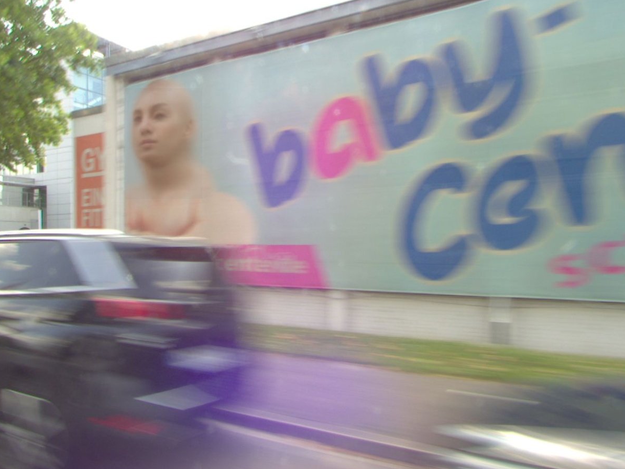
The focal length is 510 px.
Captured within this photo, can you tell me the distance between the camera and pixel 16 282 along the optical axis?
3.44 meters

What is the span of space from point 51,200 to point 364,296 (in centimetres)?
6156

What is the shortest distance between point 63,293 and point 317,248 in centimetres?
958

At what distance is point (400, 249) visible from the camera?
1171 cm

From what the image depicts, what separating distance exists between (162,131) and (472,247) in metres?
9.56

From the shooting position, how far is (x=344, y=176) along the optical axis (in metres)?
12.4

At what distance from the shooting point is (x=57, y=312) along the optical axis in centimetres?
316

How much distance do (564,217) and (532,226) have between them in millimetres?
575

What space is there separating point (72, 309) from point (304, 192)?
10.1m

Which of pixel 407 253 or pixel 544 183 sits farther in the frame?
pixel 407 253

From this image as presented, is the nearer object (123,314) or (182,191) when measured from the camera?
(123,314)

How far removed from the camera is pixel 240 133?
13935 millimetres

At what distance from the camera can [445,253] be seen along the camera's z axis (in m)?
11.2

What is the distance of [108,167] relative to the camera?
1597cm

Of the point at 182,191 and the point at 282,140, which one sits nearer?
the point at 282,140

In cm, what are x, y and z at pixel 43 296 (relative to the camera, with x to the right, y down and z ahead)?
(-177, 39, 329)

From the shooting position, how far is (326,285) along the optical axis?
12603 millimetres

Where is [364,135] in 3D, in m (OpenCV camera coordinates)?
(1.21, -2.22, 12.20)

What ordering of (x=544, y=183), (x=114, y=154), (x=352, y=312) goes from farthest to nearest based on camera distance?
(x=114, y=154), (x=352, y=312), (x=544, y=183)

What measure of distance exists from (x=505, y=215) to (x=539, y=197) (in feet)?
2.30

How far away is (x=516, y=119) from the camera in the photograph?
10.6 metres

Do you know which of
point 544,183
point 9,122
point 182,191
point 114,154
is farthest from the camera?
point 9,122

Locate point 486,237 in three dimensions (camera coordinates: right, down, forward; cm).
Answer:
(360, 6, 1082)
